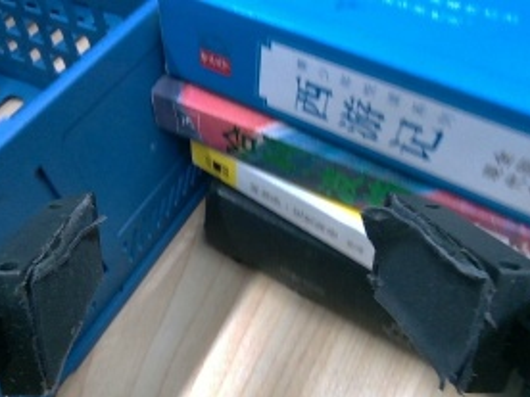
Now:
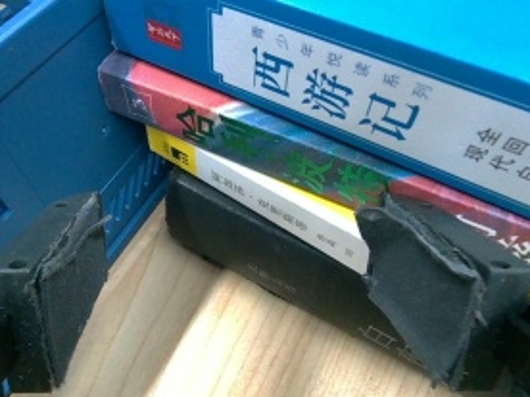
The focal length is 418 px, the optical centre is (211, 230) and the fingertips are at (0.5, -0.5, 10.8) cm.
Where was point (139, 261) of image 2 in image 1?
[177, 264]
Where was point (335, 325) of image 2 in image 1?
[359, 324]
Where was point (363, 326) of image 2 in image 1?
[386, 326]
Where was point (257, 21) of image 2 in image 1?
[302, 55]
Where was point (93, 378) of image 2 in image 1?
[137, 369]
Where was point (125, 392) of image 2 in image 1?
[167, 382]
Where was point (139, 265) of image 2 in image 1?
[177, 267]
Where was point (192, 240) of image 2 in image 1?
[227, 245]
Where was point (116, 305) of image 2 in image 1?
[156, 304]
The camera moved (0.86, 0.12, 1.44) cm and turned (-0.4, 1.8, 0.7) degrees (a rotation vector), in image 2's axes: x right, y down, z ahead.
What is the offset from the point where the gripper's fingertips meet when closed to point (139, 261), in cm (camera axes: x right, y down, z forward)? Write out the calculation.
In image 1: (177, 264)
Lens distortion: small
Corrected for the turn = (177, 264) rotated by (0.4, -1.8, -0.7) degrees = (164, 262)
Disparity in x = 164 − 139 = 25 px
Pixels from centre = 164 − 211 = -47 px
Depth = (focal length × move right − pixels from centre × move ahead) ÷ disparity = (418 × 0.86 − (-47) × 1.44) ÷ 25 = (359.48 − (-67.68)) ÷ 25 = 427.16 ÷ 25 = 17.1 cm
Right of the camera = (x − centre x) × depth ÷ focal length = (139 − 211) × 17.1 ÷ 418 = -2.9 cm
Down from the camera = (y − centre y) × depth ÷ focal length = (261 − 230) × 17.1 ÷ 418 = 1.3 cm
From the fingertips = (right, down, depth) − fingertips = (-2.9, 1.3, 17.1) − (0.5, -0.5, 10.8) = (-3.4, 1.8, 6.3) cm
Would the fingertips close on that exact spot? no
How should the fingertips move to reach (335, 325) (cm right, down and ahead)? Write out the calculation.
In image 1: (359, 324)
Lens distortion: small, but the parallax is too slight for a reliable depth
Estimated depth ≈ 13.8 cm
Right of the camera = (x − centre x) × depth ÷ focal length = (335 − 211) × 13.8 ÷ 418 = 4.1 cm
Down from the camera = (y − centre y) × depth ÷ focal length = (325 − 230) × 13.8 ÷ 418 = 3.1 cm
From the fingertips = (right, down, depth) − fingertips = (4.1, 3.1, 13.8) − (0.5, -0.5, 10.8) = (3.6, 3.6, 3.0) cm
Would the fingertips close on that exact spot? no
